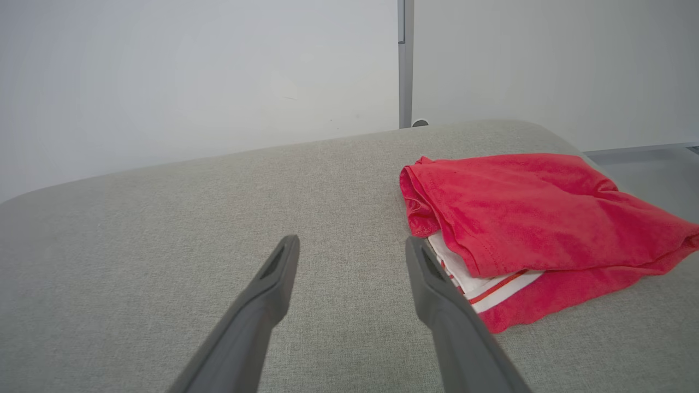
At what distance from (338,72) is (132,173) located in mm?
448

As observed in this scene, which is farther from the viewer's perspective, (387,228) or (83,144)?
(83,144)

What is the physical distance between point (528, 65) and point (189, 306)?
2.702 feet

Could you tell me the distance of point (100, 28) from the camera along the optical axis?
50.4 centimetres

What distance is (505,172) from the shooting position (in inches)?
11.26

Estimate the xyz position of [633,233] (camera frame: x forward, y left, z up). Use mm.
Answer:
(227, -251, -32)

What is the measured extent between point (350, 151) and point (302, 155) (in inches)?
3.12

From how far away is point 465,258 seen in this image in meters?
0.220

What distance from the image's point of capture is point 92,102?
1.959 ft

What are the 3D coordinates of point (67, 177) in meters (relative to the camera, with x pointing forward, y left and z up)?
(0.719, 0.785, 0.054)

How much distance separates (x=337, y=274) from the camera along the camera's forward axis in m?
0.250

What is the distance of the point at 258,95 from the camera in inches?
24.05

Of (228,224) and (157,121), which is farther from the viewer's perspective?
(157,121)

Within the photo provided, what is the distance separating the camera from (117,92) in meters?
0.588

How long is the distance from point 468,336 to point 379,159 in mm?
334

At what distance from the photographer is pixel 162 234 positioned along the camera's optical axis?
316 mm

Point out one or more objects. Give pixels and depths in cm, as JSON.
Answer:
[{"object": "folded red T-shirt", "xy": [535, 212], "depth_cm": 23.3}]

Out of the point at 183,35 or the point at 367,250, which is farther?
the point at 183,35
